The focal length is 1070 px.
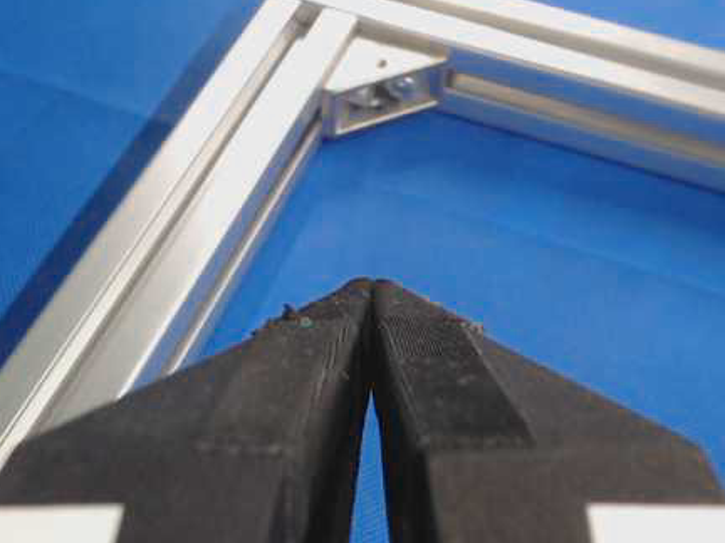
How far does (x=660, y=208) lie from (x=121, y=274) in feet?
0.523

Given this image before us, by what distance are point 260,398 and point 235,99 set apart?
8.92 inches

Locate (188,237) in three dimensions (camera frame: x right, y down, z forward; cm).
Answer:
(-4.4, -0.9, 27.1)

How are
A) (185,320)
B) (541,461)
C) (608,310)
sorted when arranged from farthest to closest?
(608,310) → (185,320) → (541,461)

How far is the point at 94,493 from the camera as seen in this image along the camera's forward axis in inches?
2.85

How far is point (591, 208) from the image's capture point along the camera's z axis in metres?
0.318

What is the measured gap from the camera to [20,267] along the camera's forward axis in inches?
11.50

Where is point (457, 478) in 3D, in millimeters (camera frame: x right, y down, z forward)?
(7, 14, 74)

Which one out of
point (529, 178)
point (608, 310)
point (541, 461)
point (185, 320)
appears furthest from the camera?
point (529, 178)

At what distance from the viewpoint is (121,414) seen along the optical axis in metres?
0.086

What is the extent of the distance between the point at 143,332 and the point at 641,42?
0.574ft

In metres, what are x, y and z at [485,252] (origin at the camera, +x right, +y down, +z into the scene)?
(0.035, -0.005, 0.304)

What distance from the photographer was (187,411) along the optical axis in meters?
0.088

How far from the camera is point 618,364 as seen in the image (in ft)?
0.924

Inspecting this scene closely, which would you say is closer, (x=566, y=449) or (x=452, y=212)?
(x=566, y=449)

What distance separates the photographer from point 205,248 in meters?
0.268

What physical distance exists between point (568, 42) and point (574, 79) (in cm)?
1.8

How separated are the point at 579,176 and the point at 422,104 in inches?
2.12

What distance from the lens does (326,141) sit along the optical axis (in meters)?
0.330

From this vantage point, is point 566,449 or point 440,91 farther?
point 440,91

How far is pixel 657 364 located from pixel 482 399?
0.665 feet

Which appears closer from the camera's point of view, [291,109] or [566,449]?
[566,449]

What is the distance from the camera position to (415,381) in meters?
0.100
